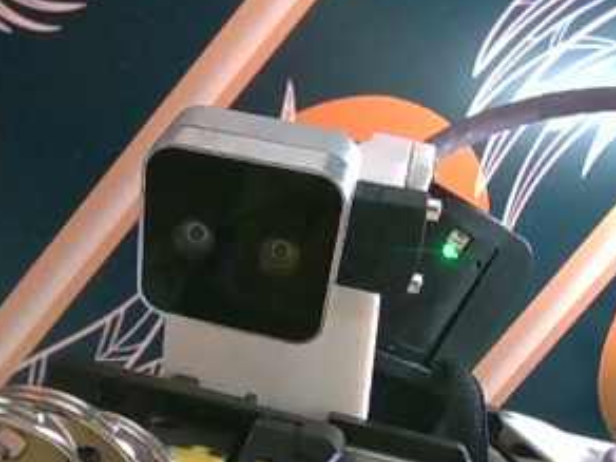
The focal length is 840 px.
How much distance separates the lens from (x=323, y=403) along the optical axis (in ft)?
0.662

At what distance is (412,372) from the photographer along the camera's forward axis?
26.8 centimetres

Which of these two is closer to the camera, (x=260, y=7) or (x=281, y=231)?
(x=281, y=231)

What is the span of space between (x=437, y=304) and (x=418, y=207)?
0.092m

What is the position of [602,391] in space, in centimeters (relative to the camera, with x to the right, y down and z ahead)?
(26.1, 14.4, 76.8)

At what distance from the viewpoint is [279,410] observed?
203mm

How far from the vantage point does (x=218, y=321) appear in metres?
0.188

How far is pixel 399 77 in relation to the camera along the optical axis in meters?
0.683

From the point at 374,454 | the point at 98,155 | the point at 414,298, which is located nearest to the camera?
the point at 374,454

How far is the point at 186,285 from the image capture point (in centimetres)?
18.5

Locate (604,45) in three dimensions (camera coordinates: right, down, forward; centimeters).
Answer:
(23.8, -14.9, 71.2)

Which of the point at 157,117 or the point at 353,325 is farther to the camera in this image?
the point at 157,117

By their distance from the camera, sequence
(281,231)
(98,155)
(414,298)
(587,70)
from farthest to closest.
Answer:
(587,70) > (98,155) > (414,298) > (281,231)

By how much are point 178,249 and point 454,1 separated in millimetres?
552

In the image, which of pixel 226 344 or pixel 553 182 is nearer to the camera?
pixel 226 344

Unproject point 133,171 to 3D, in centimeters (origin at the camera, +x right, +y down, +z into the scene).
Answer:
(-13.8, -4.7, 65.3)

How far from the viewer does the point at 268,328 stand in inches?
7.31

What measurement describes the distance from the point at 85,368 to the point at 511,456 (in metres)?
0.184

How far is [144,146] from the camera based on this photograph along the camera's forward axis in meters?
0.652

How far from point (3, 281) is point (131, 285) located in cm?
10.3

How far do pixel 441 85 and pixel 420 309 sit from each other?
0.460 metres

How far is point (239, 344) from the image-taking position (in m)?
0.196

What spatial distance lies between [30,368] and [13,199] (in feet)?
0.456
